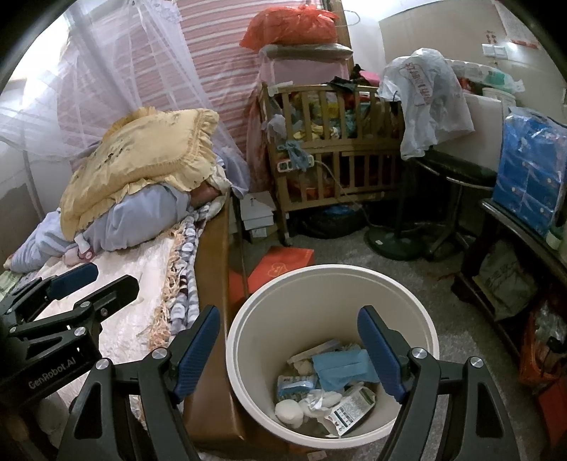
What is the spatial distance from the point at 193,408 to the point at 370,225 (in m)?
1.21

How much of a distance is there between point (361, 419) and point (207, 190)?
64.3 cm

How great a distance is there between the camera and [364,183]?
3.577ft

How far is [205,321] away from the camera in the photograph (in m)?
0.10

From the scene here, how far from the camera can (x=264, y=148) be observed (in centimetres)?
138.2

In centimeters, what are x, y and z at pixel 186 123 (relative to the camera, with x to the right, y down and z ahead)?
(-30.2, -39.1, 53.7)

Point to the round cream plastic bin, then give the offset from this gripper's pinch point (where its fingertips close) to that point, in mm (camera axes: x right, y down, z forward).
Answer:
[423,331], offset (181, 69, 104)

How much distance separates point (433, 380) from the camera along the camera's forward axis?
0.06 meters

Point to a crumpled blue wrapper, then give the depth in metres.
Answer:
(342, 367), 0.353 metres

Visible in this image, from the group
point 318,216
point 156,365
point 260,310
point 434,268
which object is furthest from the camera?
point 318,216

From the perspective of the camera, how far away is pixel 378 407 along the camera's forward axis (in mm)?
298

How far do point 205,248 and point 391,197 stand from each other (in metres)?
1.10

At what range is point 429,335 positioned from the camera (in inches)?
8.64

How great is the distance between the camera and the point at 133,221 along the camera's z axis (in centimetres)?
44.8

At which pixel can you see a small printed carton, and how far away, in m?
[350,411], 0.299 m

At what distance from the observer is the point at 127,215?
43.8 cm

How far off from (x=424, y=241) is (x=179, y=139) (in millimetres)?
1196

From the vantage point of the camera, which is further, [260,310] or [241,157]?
[241,157]

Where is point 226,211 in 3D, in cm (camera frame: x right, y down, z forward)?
(-16.7, -11.3, 60.1)

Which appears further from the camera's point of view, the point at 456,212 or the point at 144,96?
the point at 456,212
